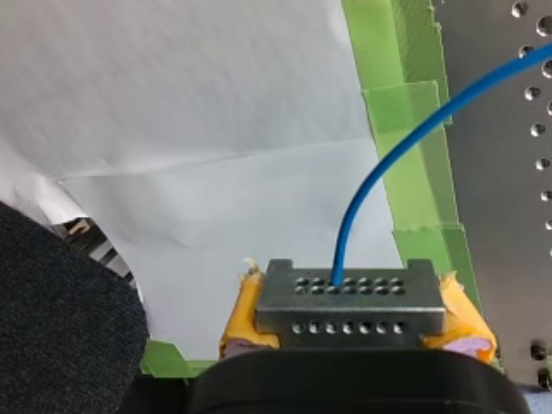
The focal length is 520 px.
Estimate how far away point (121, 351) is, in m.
0.44
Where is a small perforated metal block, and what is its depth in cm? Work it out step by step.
Pixel: (352, 302)
Edges: (257, 303), (442, 303)
Span in pixels = 442 - 257 = 185 px
True span ~ 4.1 cm
Depth = focal length * true span / span in pixels = 520 * 4.1 / 185 = 11.5 cm
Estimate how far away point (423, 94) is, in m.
0.26
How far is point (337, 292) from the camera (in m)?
0.12
